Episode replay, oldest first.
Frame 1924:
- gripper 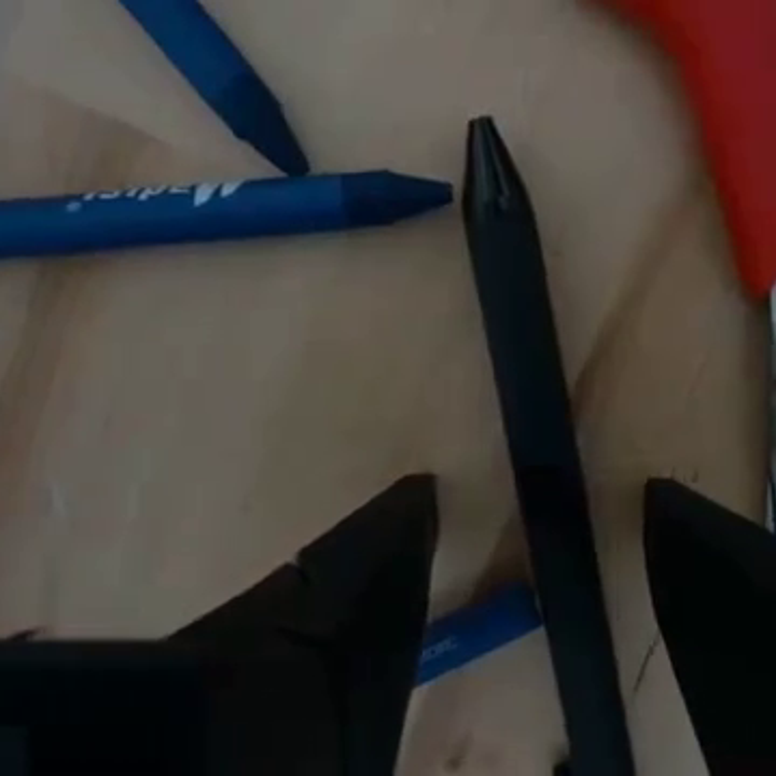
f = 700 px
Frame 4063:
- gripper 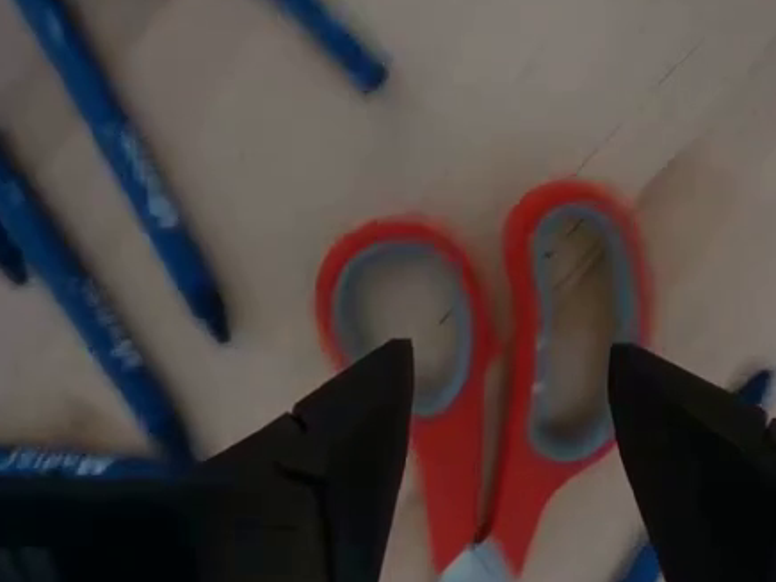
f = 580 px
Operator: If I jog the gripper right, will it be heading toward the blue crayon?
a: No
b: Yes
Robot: a
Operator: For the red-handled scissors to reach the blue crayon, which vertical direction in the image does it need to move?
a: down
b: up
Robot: b
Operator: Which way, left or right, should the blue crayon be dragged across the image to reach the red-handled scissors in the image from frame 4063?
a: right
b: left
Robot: a
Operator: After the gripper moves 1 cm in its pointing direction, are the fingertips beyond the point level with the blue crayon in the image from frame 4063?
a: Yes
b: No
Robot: b
